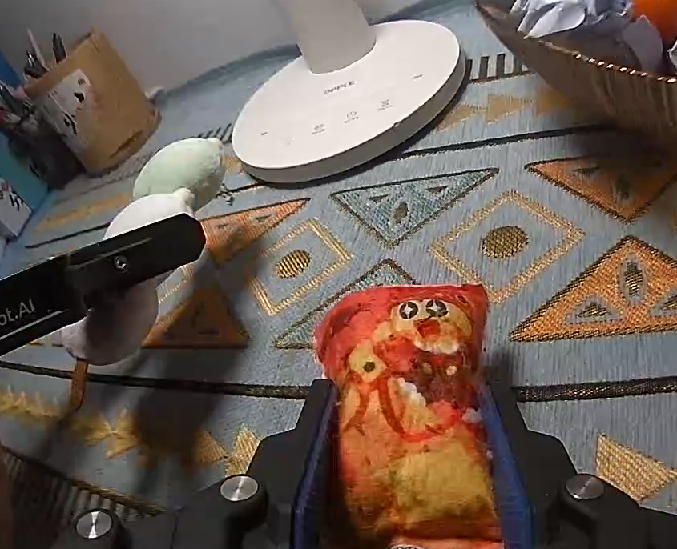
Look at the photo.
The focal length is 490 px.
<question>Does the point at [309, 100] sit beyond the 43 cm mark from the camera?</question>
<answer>no</answer>
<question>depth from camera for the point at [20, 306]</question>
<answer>11 cm</answer>
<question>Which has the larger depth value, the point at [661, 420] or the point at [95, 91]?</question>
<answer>the point at [95, 91]</answer>
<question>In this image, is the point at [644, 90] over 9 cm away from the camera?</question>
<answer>yes</answer>
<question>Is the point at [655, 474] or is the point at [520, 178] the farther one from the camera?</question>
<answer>the point at [520, 178]</answer>
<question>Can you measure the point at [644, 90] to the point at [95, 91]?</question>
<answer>43 cm</answer>
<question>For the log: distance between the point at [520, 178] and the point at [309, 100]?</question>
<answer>15 cm</answer>
